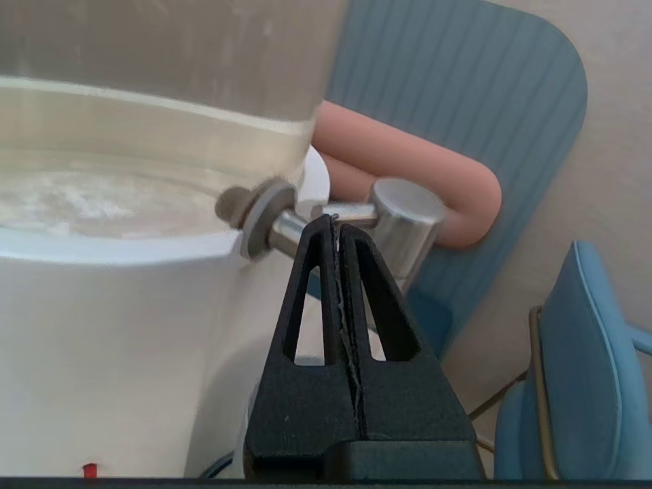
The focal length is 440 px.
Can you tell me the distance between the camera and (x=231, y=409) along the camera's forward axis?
0.797 ft

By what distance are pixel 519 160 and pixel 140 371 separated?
1030 mm

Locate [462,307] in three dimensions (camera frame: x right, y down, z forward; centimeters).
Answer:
(36.5, 16.9, 122.1)

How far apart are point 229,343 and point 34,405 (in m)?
0.08

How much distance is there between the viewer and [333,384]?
0.261 feet

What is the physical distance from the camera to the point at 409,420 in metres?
0.07

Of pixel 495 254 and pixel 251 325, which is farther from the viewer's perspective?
pixel 495 254

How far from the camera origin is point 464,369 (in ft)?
4.24

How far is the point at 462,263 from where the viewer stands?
117.4 cm

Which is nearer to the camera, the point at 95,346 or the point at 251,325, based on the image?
the point at 95,346

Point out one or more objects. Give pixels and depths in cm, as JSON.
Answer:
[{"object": "steel spout", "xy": [409, 217], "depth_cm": 14.1}]

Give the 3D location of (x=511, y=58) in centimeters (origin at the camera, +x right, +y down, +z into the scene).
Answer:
(38.9, -39.3, 96.9)

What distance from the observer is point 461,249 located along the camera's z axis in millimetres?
1161

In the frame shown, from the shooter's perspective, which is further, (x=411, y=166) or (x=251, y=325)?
(x=411, y=166)

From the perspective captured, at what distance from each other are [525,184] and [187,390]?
1019 millimetres

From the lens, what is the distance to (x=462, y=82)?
3.340ft

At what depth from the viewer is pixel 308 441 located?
2.74 inches
